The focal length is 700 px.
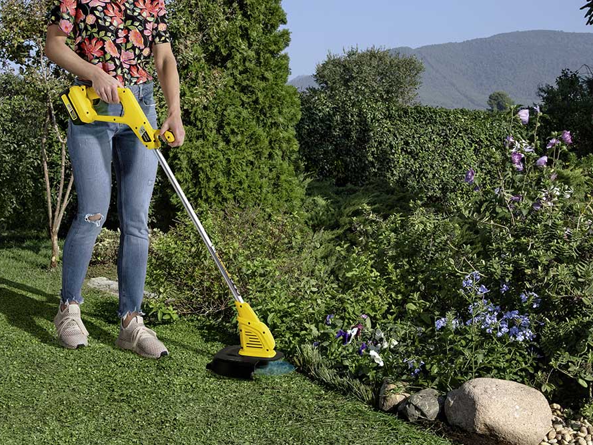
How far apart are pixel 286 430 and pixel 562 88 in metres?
10.5

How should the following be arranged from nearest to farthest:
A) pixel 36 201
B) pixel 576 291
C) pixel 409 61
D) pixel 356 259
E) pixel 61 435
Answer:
pixel 61 435
pixel 576 291
pixel 356 259
pixel 36 201
pixel 409 61

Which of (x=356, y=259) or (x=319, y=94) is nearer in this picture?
(x=356, y=259)

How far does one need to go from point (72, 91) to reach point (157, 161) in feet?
1.85

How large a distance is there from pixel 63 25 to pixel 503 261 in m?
2.48

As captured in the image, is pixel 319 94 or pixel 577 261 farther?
pixel 319 94

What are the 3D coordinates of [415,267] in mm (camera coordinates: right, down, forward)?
(718, 269, 4171)

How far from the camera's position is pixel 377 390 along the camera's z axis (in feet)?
10.9

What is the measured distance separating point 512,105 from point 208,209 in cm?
260

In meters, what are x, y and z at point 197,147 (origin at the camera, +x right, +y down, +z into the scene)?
(-0.93, -0.71, 6.59)

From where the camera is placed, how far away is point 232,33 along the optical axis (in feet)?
21.5

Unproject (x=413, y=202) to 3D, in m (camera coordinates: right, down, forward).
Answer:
(0.84, -0.14, 4.97)

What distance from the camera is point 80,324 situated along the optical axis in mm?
3789

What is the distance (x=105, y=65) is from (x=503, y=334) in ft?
7.70

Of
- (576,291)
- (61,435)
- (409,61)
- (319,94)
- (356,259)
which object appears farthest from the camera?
(409,61)

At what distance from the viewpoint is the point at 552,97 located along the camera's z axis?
11.8m

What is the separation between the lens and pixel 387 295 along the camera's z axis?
161 inches

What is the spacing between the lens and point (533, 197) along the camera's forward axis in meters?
4.10

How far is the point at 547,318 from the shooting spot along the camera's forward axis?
3404mm

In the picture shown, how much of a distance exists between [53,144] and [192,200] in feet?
6.06

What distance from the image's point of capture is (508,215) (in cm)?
384

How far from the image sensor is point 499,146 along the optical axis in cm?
888

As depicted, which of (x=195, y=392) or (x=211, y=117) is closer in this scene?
(x=195, y=392)
